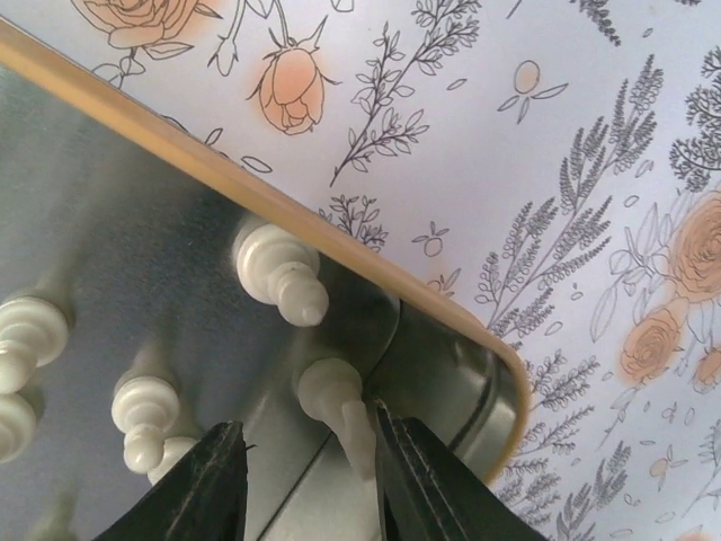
Question: Teleop check: in the wrist view, should I jog up or down to line up with the small white pawn at (278, 262), and how far? Measure in inches. Return JSON. Count up as positive.
Answer: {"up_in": 1.1}

Question: How far to the left or right of where the gripper is pointing is the small white pawn at (278, 262)? Measure in inches. Return JSON. Count right as positive.
Answer: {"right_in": -0.4}

Question: How far forward must the end effector still travel before its fingertips draw level with the small white pawn at (278, 262)? Measure in inches. Return JSON.
Answer: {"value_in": 1.1}

